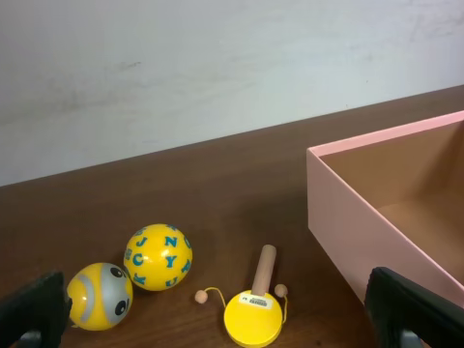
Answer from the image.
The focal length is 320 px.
A gripper closing on the ball at 158,251 needs an opening of about 6.3 centimeters.
Measured from the camera, the wooden handle is 31.3 centimeters away.
